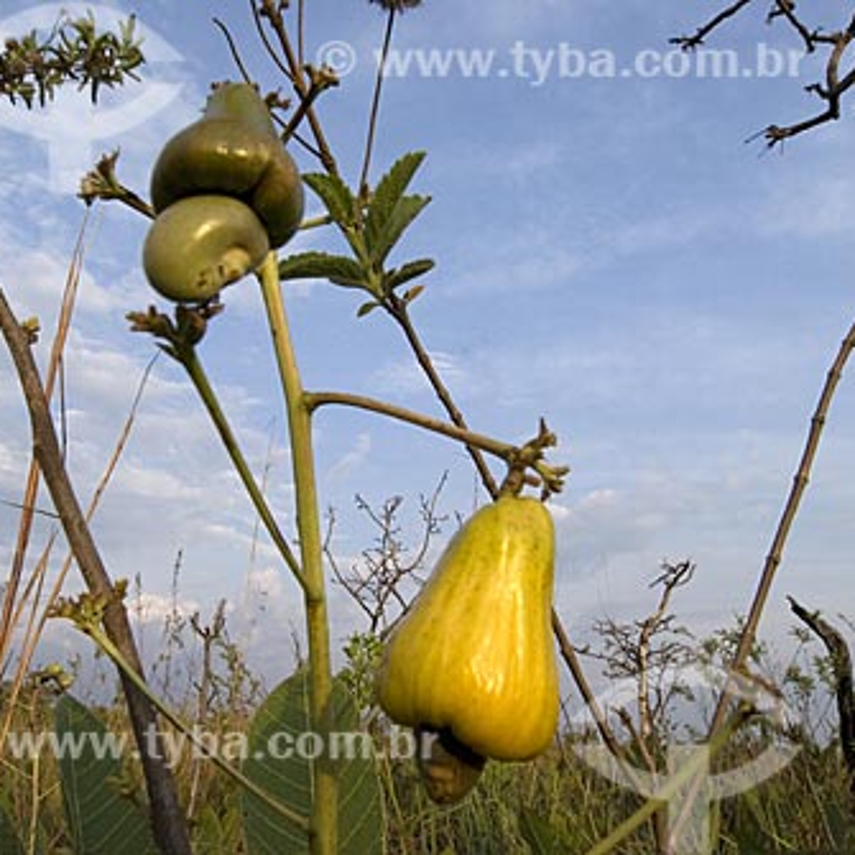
| the cashew fruit cluster at x=478, y=649 distance to camera | 33 centimeters |
| the spot at pixel x=496, y=572 distance to camera | 34 centimeters |
| the thin branch at x=376, y=100 distance to camera | 66 centimeters |
| the green unripe fruit at x=233, y=162 distance to camera | 34 centimeters |
| the spot at pixel x=197, y=167 distance to camera | 34 centimeters |
| the spot at pixel x=208, y=190 distance to camera | 34 centimeters |
| distance from the spot at pixel x=404, y=692 to the cashew fruit cluster at x=478, y=649 | 2 centimeters |
